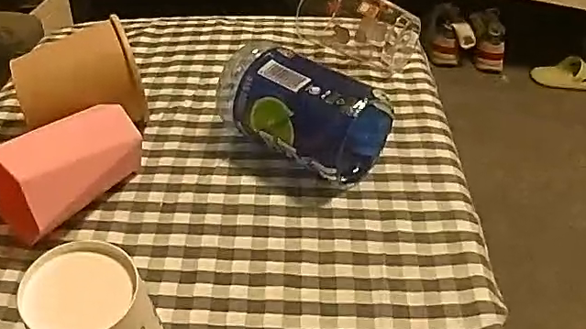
**Question:** Trimming a strip off just one side edge, which side, left or right, would you crop to cut out the blue packet at (x=310, y=114) but keep the brown paper cup at (x=76, y=72)?
**Answer:** Right.

**Question:** Suppose the pink cup at (x=62, y=169) gets flicked horizontally so it crosses the whole picture before leaving. Does it go left or right?
**Answer:** Right.

**Question:** Scanning this photo from bottom to top, which do you reach first, the pink cup at (x=62, y=169) or the blue packet at (x=310, y=114)?
**Answer:** The pink cup.

**Question:** Approaching the blue packet at (x=310, y=114) to sweep it over to the brown paper cup at (x=76, y=72): come at it from the right or left, in camera terms?
**Answer:** Right.

